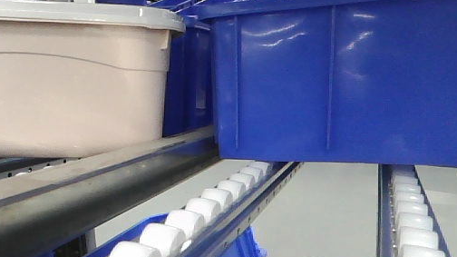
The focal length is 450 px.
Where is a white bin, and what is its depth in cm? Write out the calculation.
Pixel: (26, 84)
Edges: (37, 1), (37, 156)
Apparent span = 156 - 1 = 155 px
Real span ~ 15.5 cm
Distance = focal length * real span / apparent span = 450 * 15.5 / 155 = 45.0 cm
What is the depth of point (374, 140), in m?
0.475
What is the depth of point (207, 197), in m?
0.381
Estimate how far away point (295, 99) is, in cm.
49.4
